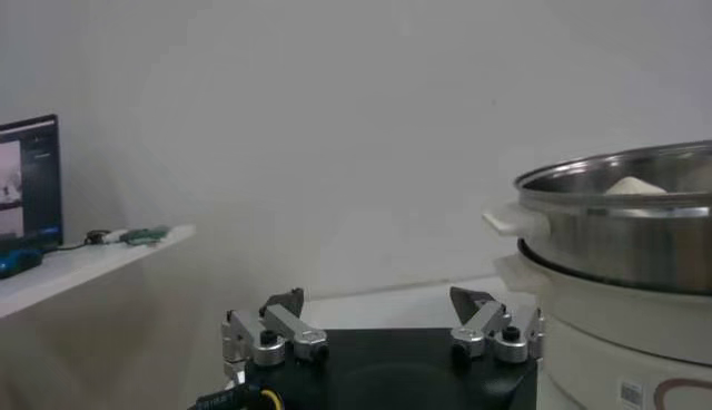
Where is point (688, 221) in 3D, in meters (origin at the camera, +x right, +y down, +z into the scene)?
(0.218, 0.008, 0.240)

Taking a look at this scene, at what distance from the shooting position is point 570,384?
349 mm

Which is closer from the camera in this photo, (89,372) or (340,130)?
(340,130)

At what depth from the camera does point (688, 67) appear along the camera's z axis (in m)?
0.603

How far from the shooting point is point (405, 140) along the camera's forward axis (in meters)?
0.683

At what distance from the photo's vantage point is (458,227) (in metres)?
0.707

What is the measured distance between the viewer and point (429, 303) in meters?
0.649

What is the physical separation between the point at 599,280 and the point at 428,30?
508 millimetres

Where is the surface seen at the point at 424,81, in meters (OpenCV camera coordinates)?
(0.117, -0.227, 0.656)

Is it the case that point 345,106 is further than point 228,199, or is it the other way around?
point 228,199

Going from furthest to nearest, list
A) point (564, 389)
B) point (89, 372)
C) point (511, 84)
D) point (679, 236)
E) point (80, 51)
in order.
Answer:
point (89, 372)
point (80, 51)
point (511, 84)
point (564, 389)
point (679, 236)

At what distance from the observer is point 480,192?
2.258 ft

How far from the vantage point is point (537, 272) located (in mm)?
353

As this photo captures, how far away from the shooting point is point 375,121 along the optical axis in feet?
2.232

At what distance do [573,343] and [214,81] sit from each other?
70.1cm

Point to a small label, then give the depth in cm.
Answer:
[632, 392], 29.5 cm

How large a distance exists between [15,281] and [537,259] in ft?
1.993

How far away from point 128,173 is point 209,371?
0.476 m
